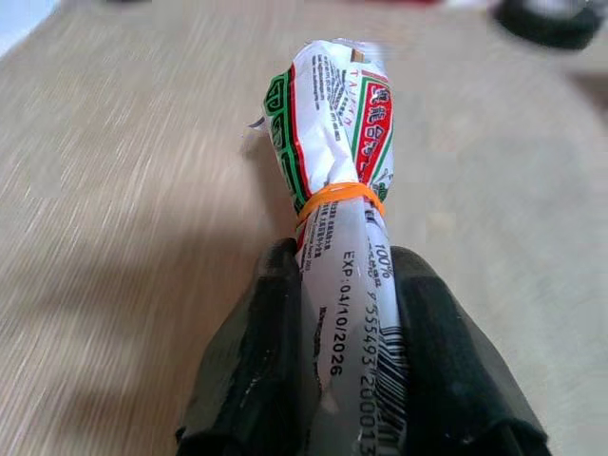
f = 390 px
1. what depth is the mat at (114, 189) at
approximately 15.6 cm
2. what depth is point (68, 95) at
approximately 19.1 cm
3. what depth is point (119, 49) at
approximately 22.1 cm
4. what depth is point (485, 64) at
approximately 25.2 cm
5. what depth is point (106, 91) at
approximately 19.6 cm
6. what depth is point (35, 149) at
approximately 16.6 cm
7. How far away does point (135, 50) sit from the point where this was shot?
approximately 22.2 cm
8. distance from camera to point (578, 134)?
approximately 21.1 cm
